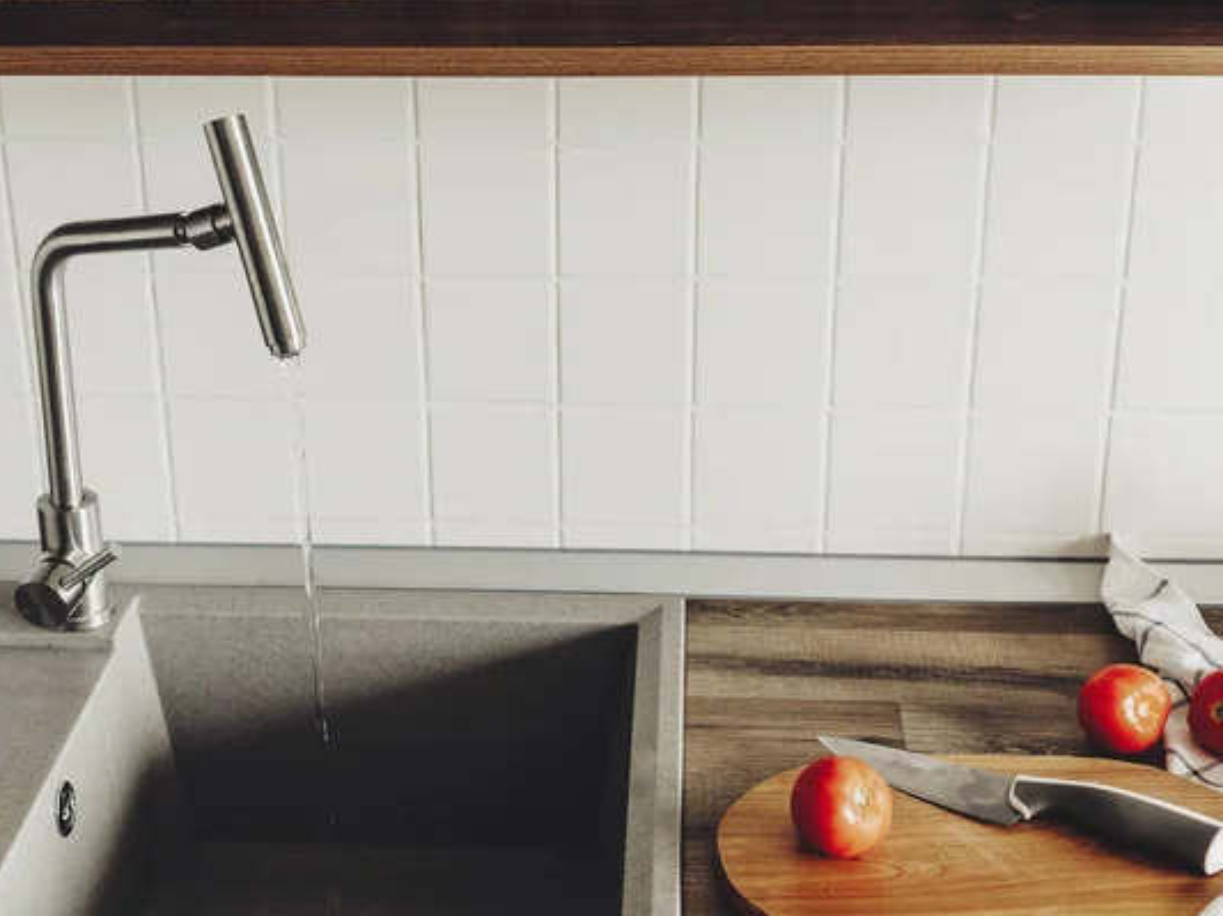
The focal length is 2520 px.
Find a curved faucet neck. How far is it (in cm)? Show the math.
Position in the image: (56, 317)
Endpoints: (51, 499), (138, 216)
Size in the image = √((138 - 51)² + (499 - 216)²) = 296 px
Actual size ≈ 19.8 cm
Depth = focal length · actual size / size in the image = 2520 · 19.8 / 296 = 168.6 cm
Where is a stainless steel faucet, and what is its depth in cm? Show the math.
Position in the image: (203, 230)
Endpoints: (19, 611), (244, 120)
Size in the image = √((244 - 19)² + (611 - 120)²) = 540 px
Actual size ≈ 36.2 cm
Depth = focal length · actual size / size in the image = 2520 · 36.2 / 540 = 168.9 cm
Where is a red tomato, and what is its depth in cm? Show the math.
Position in the image: (840, 806)
Endpoints: (804, 770), (877, 843)
Size in the image = √((877 - 804)² + (843 - 770)²) = 103 px
Actual size ≈ 6.2 cm
Depth = focal length · actual size / size in the image = 2520 · 6.2 / 103 = 151.7 cm
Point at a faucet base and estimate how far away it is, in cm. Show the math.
Position in the image: (63, 565)
Endpoints: (63, 630), (83, 490)
Size in the image = √((83 - 63)² + (630 - 490)²) = 141 px
Actual size ≈ 9.8 cm
Depth = focal length · actual size / size in the image = 2520 · 9.8 / 141 = 175.1 cm
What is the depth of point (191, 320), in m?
1.826
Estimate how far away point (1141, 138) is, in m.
1.736
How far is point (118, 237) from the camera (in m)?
1.633
